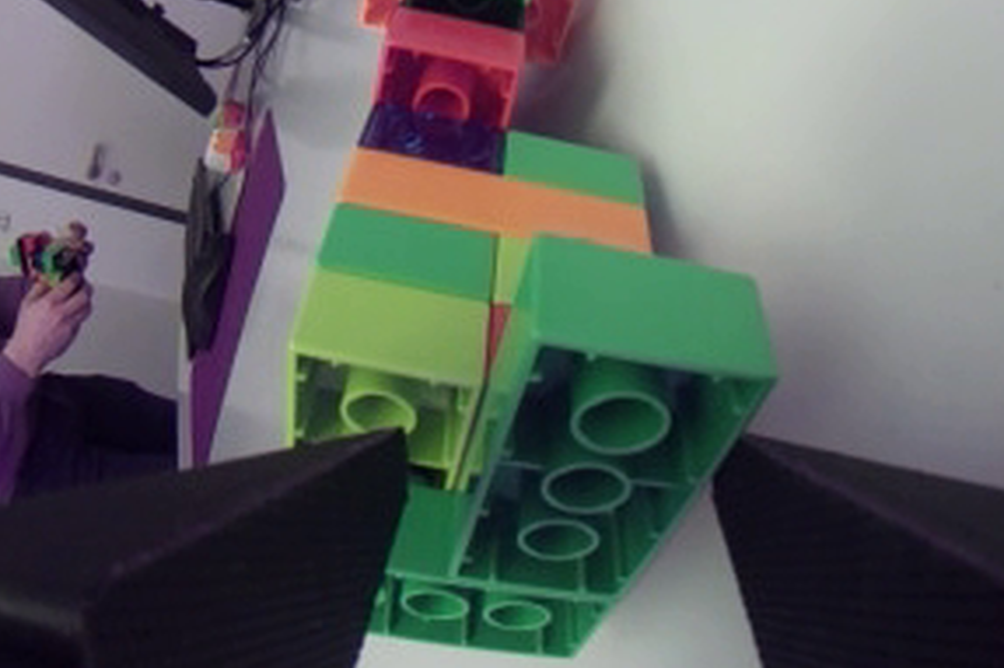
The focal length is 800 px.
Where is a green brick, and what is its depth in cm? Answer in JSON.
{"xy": [557, 162], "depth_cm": 17.0}
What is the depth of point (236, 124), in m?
1.008
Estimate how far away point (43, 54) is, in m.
2.220
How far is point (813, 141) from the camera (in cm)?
15.0
